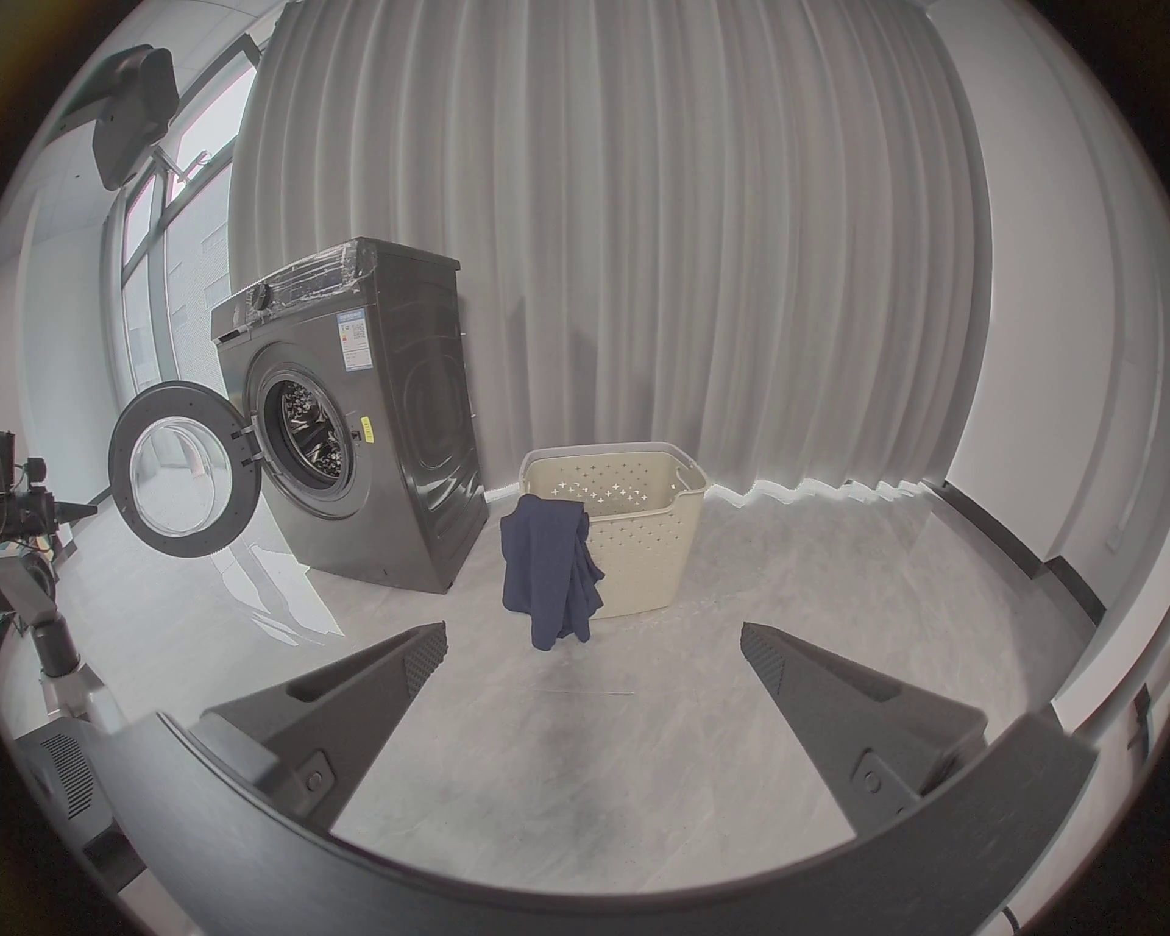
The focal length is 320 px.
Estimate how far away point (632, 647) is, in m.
0.65
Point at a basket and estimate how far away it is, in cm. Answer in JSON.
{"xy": [643, 492], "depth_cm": 84.6}
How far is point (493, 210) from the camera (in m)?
0.82
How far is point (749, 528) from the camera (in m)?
1.02
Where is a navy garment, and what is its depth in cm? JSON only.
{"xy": [550, 576], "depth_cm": 56.0}
